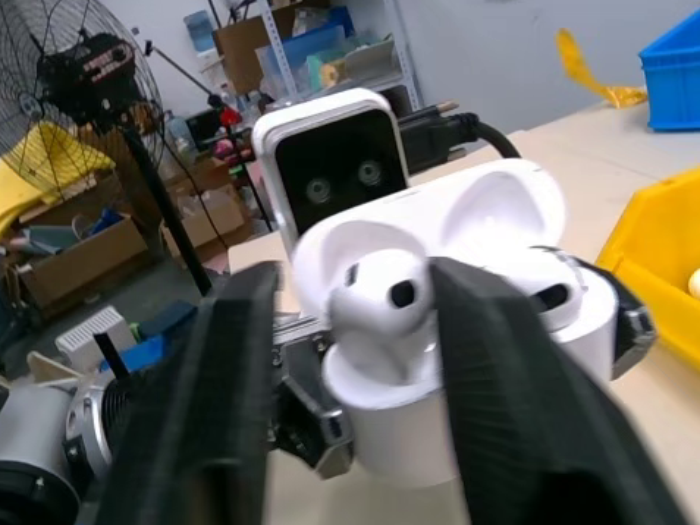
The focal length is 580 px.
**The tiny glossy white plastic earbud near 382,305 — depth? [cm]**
about 10 centimeters

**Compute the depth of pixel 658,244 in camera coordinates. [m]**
about 0.37 meters

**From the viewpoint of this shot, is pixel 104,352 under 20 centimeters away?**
no

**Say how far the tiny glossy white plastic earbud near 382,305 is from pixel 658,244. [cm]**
about 32 centimeters

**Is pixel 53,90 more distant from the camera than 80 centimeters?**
yes

